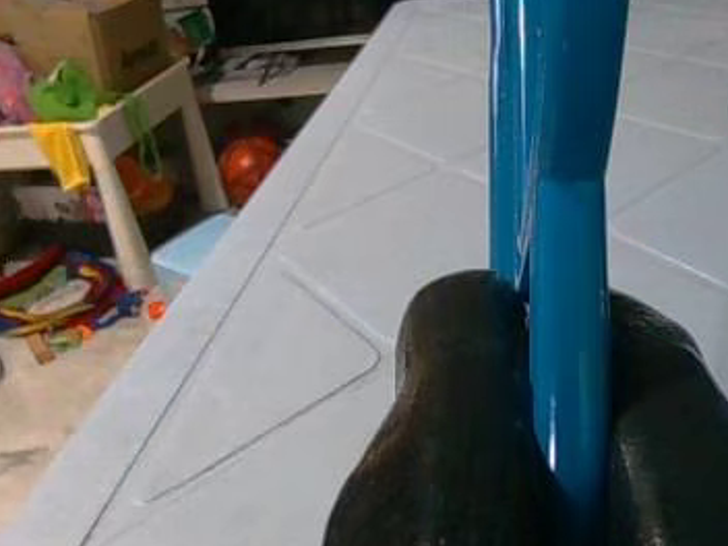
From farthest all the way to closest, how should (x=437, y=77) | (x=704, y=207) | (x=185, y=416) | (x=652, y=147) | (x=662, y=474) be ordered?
(x=437, y=77)
(x=652, y=147)
(x=704, y=207)
(x=185, y=416)
(x=662, y=474)

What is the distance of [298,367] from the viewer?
287 mm

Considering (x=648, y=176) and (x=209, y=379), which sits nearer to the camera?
(x=209, y=379)

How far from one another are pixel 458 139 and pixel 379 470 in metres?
0.419

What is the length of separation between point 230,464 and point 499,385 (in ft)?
0.627

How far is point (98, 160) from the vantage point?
178.7cm

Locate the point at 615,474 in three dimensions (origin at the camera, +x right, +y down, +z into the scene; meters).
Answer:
(0.019, 0.015, 0.063)

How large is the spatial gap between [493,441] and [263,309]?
0.882 ft

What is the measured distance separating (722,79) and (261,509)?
0.409 meters

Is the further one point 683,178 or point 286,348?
point 683,178

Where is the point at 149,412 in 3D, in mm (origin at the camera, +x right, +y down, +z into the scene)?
(-65, 43, 276)

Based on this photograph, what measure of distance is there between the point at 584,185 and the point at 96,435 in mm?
227

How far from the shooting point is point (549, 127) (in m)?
0.072

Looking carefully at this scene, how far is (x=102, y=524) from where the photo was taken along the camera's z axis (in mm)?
233

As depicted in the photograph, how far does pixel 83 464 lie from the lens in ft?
0.841

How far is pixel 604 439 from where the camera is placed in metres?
0.065

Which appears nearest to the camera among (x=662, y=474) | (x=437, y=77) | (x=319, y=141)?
(x=662, y=474)

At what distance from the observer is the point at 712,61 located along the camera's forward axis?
0.535m

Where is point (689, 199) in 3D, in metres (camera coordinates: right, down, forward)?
(0.144, -0.033, 0.357)

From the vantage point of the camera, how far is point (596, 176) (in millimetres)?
73

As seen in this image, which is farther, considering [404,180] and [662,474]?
[404,180]

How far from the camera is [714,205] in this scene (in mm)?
349
